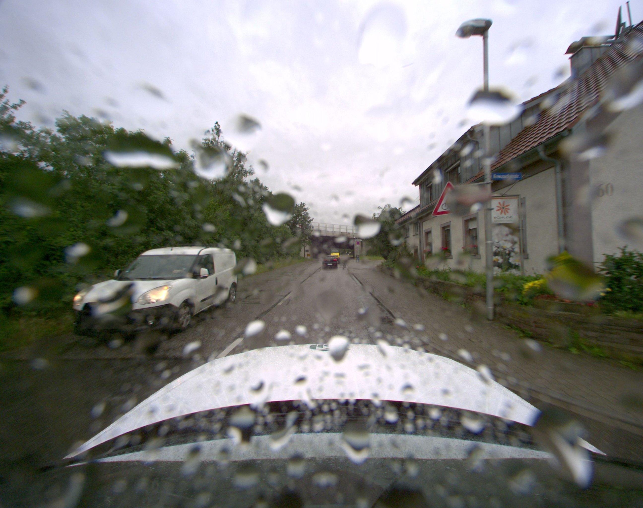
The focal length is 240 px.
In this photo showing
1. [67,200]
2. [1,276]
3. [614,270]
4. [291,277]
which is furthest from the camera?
[291,277]

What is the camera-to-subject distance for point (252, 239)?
26426 millimetres

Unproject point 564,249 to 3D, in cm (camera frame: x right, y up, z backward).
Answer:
(592, 6, -598)

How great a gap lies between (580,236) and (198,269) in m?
8.92

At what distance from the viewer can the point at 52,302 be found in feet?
16.4

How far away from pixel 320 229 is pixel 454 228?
2475 inches

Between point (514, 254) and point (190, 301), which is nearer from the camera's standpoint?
point (190, 301)

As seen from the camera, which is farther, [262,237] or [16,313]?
[262,237]

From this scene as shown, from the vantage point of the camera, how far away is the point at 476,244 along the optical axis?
9.82 metres

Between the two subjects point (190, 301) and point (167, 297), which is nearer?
point (167, 297)

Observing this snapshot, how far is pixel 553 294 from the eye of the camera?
463cm

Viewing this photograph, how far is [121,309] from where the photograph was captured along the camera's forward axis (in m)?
4.19

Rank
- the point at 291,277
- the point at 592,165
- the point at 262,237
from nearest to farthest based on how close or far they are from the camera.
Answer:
the point at 592,165 < the point at 291,277 < the point at 262,237

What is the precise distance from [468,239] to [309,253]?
5853 cm

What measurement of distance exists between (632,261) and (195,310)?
9345mm

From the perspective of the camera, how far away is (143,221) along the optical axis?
8545 mm

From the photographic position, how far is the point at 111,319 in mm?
4107

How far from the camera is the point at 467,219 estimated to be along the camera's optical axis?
1065cm

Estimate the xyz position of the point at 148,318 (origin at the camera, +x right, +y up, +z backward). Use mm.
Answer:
(-3169, -1154, -4299)

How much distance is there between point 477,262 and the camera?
972cm

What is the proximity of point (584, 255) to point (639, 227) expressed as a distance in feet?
4.89

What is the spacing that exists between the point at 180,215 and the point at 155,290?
23.3 feet

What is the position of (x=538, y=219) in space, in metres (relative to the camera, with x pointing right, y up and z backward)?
(5.99, 0.91, -6.78)
